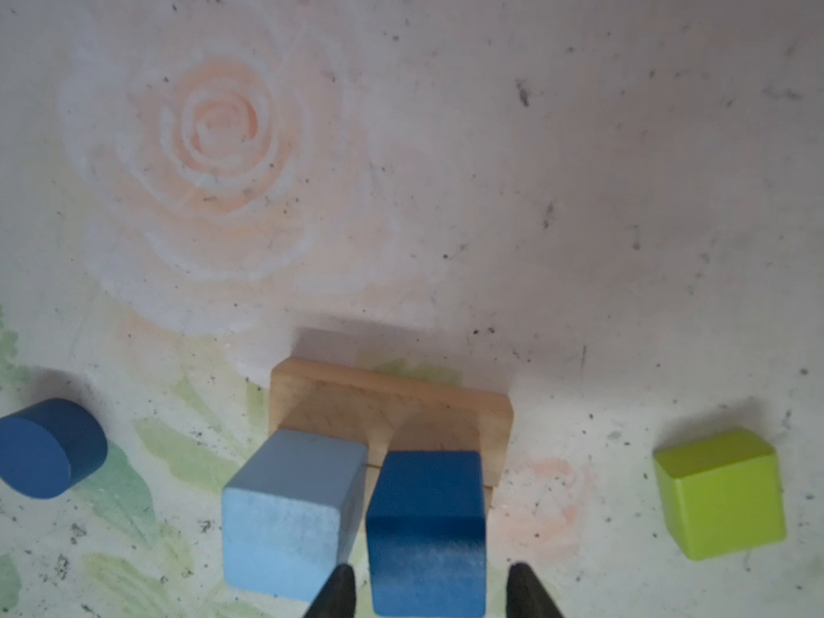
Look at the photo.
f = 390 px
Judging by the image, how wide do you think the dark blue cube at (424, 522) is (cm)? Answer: 2.9 cm
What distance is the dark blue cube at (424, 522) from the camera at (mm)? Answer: 96 mm
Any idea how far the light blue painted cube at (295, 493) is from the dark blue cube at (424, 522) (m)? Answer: 0.032 m
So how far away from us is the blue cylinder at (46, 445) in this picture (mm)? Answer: 131 mm
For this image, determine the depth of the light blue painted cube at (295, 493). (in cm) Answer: 9.7 cm
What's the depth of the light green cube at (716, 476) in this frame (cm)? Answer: 11.8 cm
